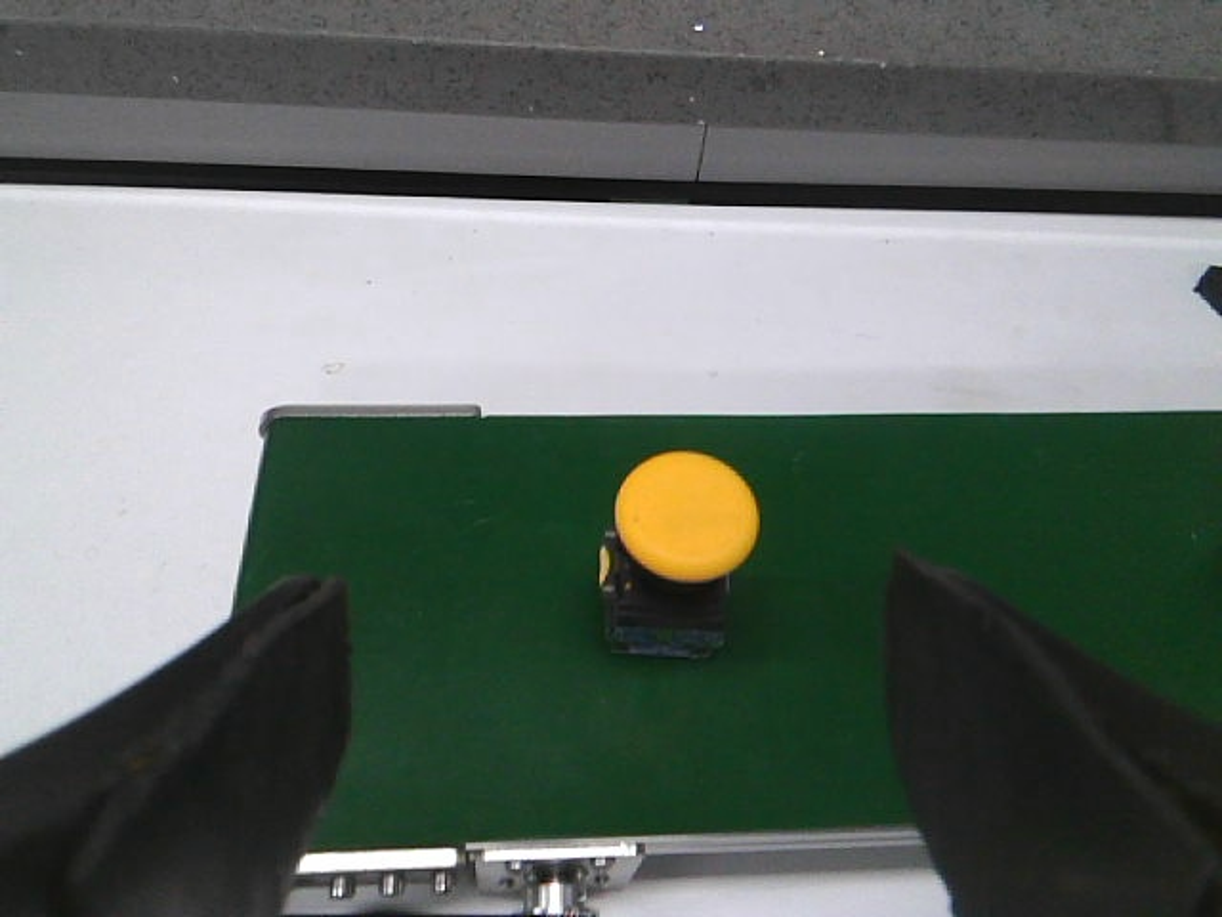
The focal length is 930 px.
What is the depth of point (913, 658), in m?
0.107
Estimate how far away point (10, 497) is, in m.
0.388
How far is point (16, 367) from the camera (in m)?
0.425
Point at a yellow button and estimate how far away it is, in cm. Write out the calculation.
Location: (684, 507)
Opposite edges: (637, 466), (737, 566)
Span in the image = sqrt((737 - 637)**2 + (566 - 466)**2) = 141 px
Actual span ~ 4.0 cm
Distance = focal length * actual span / span in the image = 930 * 4.0 / 141 = 26.4 cm
